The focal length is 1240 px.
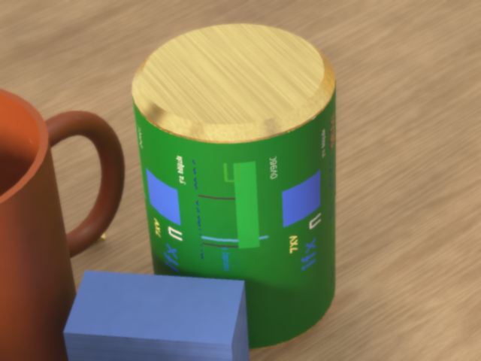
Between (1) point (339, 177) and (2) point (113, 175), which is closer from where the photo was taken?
(2) point (113, 175)

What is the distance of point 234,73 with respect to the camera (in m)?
0.447

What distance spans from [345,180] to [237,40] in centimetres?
13.0

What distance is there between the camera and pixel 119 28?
0.687 meters

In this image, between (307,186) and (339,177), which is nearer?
(307,186)

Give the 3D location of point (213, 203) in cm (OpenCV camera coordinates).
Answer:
(-1.0, 0.8, 43.9)

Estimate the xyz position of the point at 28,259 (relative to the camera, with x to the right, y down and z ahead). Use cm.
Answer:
(-7.5, 2.8, 43.8)

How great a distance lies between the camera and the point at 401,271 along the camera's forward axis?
1.711 feet

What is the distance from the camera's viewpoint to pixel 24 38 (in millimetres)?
684

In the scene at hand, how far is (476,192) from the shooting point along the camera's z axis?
561 mm

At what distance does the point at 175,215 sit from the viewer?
17.80 inches

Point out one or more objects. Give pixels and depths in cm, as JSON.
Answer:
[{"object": "mug", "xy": [40, 226], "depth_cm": 43.9}]

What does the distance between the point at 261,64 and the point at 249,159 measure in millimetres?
43

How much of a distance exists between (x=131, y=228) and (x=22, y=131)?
9.8cm

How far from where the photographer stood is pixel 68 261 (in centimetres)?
47.4

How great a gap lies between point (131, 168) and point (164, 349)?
16.4 centimetres

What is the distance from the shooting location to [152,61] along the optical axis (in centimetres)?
45.6

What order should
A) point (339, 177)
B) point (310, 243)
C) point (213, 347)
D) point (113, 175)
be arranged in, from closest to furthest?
point (213, 347)
point (310, 243)
point (113, 175)
point (339, 177)
